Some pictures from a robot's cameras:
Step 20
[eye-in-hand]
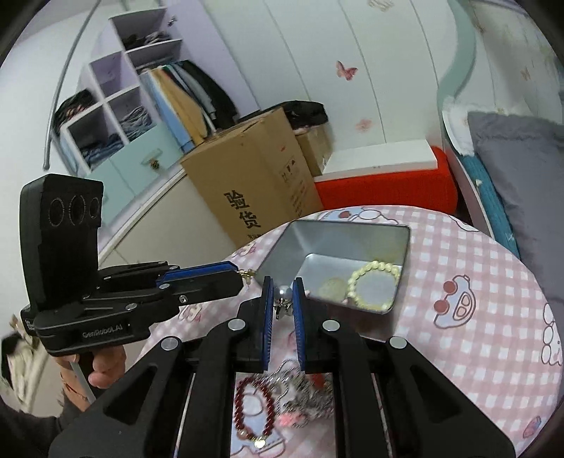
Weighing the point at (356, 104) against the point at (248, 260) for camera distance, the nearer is the point at (248, 260).
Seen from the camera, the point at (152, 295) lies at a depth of 0.100 metres.
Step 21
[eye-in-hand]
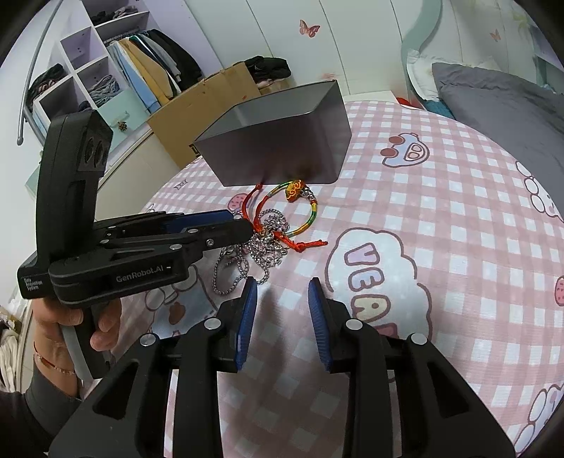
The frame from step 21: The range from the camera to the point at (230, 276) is 0.159 metres.
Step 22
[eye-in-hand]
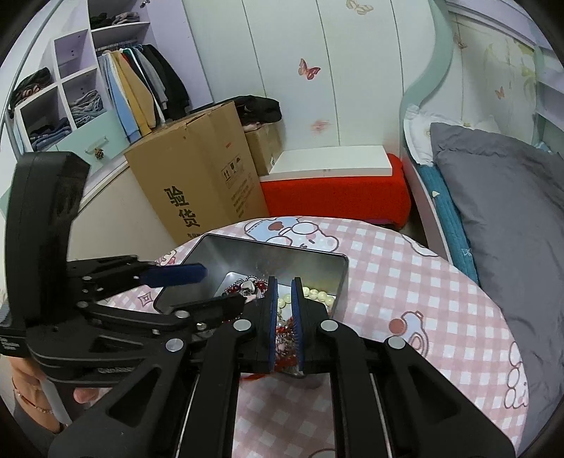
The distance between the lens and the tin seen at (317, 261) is 0.171 metres.
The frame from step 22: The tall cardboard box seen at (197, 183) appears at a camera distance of 0.747 metres.
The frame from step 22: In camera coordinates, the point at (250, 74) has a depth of 1.012 metres.
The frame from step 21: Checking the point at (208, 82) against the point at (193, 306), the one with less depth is the point at (193, 306).
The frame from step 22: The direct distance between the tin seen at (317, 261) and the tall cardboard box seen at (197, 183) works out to 0.693 metres.
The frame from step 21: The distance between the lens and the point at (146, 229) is 0.151 metres.
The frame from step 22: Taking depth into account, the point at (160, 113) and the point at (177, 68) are 0.363 metres apart.
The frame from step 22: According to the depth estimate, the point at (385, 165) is 0.940 metres from the camera.
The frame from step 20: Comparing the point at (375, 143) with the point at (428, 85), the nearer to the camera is the point at (428, 85).
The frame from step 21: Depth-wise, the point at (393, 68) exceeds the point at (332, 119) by 0.715 metres.
